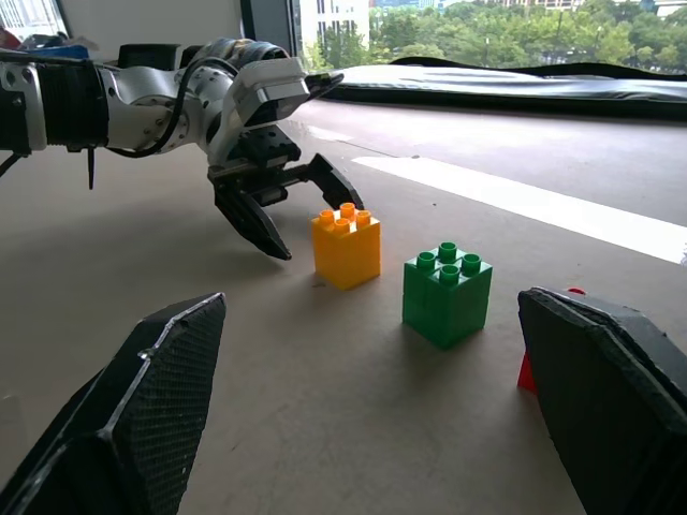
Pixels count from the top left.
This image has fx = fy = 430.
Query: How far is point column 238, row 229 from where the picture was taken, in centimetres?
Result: 30 centimetres
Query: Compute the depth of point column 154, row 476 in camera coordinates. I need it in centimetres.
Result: 7 centimetres
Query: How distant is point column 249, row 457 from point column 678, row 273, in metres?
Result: 0.27 metres
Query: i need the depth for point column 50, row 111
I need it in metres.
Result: 0.29 metres
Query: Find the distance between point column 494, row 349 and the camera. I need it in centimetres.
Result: 21 centimetres
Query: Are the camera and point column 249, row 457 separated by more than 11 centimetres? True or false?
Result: true
